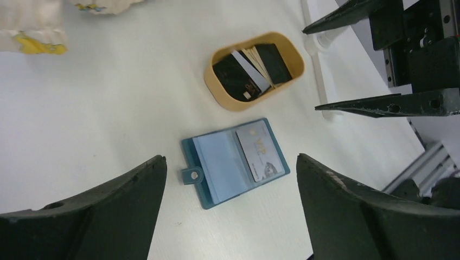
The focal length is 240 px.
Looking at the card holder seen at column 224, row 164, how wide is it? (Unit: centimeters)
Around 9.9 centimeters across.

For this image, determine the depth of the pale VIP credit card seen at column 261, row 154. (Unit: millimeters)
I'd say 373 millimeters.

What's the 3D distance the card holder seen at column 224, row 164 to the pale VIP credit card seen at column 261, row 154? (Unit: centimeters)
I'd say 6.6 centimeters.

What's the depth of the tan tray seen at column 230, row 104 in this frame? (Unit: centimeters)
It's about 36.2 centimeters away.

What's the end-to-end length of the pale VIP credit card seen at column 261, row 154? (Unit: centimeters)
around 9.1 centimeters

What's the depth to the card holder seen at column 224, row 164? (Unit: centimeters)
Maybe 34.5 centimeters.

